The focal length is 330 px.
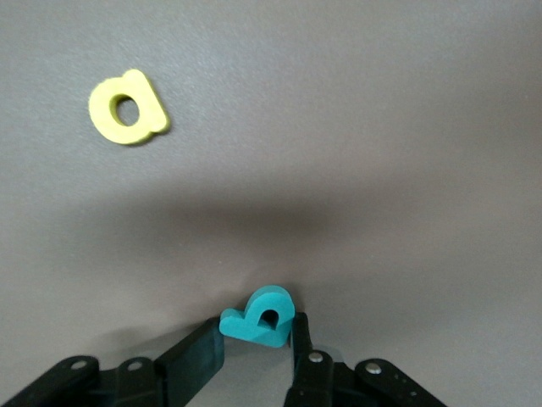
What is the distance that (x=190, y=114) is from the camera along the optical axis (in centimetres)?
13.6

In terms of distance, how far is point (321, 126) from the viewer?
0.480 feet

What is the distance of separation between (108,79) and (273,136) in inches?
2.64

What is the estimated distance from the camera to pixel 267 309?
0.146 metres

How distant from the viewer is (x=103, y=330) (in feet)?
0.466

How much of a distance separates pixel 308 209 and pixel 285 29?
0.255ft

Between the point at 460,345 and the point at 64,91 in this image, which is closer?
the point at 64,91

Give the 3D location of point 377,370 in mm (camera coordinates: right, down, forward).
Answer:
(34, 53, 106)

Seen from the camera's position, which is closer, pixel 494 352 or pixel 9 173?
pixel 9 173

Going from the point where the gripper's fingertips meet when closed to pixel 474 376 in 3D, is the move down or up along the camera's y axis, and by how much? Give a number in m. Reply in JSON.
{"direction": "down", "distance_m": 0.032}

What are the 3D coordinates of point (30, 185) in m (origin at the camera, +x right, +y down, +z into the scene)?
(-0.096, -0.009, 0.129)

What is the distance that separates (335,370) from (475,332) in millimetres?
108

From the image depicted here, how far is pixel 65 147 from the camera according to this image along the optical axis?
0.129 meters

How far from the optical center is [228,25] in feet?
0.438

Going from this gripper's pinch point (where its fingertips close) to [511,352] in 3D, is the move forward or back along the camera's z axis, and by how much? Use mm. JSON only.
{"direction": "forward", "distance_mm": 20}

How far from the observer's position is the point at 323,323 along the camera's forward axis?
0.160 meters

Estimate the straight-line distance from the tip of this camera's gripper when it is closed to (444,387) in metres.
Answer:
0.112

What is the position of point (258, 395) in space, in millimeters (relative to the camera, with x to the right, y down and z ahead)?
(-7, 92, 160)

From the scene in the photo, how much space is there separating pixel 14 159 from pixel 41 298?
0.057 meters

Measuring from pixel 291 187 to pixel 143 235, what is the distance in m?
0.067

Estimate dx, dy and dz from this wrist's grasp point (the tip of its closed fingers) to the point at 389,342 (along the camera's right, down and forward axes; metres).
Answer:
(0.070, 0.007, 0.004)

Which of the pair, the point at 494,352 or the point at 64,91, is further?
the point at 494,352

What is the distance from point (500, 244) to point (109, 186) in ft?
0.633

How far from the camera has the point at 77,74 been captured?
0.415 ft

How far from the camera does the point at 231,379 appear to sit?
0.156 m
